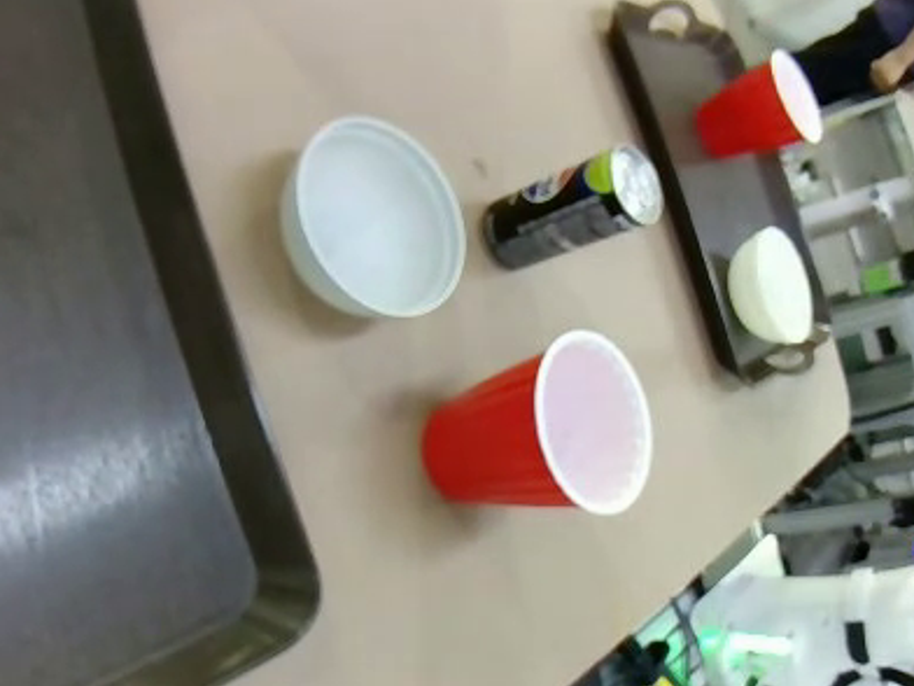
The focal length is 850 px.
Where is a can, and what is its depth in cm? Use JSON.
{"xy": [605, 197], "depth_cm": 48.0}
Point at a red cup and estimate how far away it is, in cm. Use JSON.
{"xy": [763, 113], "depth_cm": 74.9}
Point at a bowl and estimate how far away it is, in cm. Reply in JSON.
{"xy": [371, 213], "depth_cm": 47.3}
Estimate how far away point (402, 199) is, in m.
0.48
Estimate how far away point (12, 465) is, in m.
0.33
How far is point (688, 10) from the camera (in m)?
0.81
